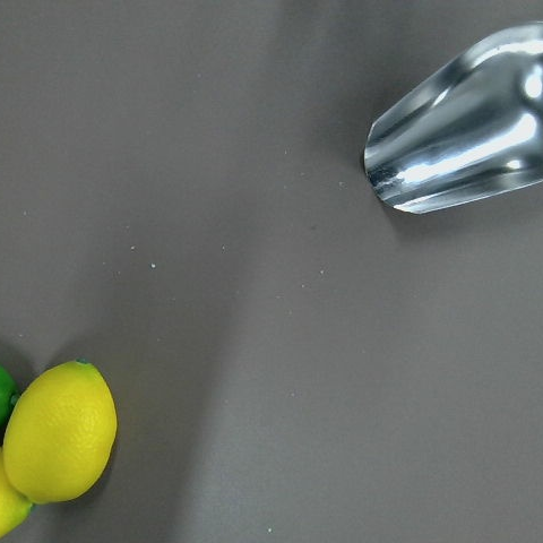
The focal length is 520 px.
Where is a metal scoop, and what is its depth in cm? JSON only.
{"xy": [483, 119], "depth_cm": 33.8}
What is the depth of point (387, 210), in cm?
36.2
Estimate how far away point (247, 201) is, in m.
0.368
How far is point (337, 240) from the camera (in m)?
0.364
